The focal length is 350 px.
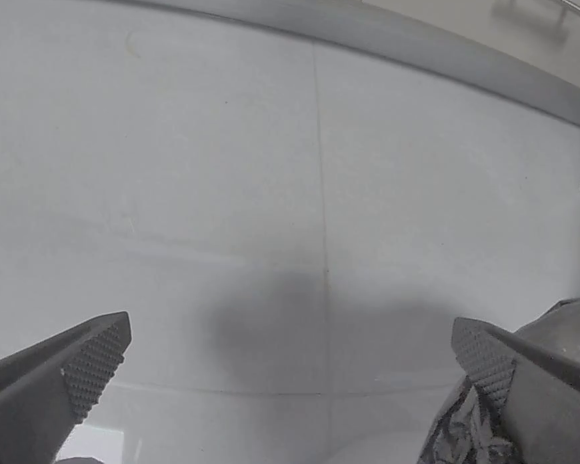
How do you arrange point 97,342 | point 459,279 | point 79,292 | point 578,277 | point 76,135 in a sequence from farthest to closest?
point 578,277, point 459,279, point 76,135, point 79,292, point 97,342

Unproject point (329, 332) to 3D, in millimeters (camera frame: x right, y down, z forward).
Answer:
(34, 89, 306)

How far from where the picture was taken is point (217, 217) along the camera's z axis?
0.318 metres

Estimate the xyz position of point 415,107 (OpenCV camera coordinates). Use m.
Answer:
(0.186, -0.177, 0.466)

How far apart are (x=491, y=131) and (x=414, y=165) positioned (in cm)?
20.6

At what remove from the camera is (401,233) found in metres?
0.368

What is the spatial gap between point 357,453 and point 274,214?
22.5 centimetres

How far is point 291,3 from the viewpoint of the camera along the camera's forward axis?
15.91 inches

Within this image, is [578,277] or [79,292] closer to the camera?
[79,292]

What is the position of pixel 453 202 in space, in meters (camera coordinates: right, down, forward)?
(0.203, -0.031, 0.409)

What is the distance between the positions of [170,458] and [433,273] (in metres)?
0.295

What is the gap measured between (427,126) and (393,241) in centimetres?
20.3

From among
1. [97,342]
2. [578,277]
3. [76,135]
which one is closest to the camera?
[97,342]

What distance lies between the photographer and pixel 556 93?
529 mm

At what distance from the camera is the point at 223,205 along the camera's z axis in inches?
12.78

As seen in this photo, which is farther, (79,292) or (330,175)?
(330,175)

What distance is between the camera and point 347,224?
0.354m

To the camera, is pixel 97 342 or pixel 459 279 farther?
pixel 459 279

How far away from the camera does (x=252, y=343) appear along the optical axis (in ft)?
0.932

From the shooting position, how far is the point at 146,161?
12.52 inches

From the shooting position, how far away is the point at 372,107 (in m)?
0.438

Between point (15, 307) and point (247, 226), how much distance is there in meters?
0.212

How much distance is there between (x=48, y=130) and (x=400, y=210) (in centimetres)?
38.8
